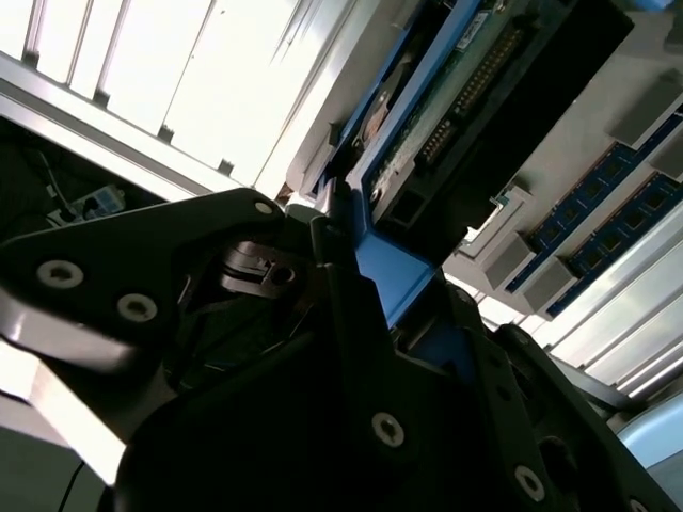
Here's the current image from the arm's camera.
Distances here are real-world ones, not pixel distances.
What's the as-the-crow-flies distance from the spot at [30, 203] to the spot at [218, 382]? Answer: About 1.382 meters
Which of the spot at [107, 118] and the spot at [472, 369] is at the front, depth-wise? Answer: The spot at [472, 369]
how far the spot at [623, 290] from the spot at [107, 118] Answer: About 0.367 meters
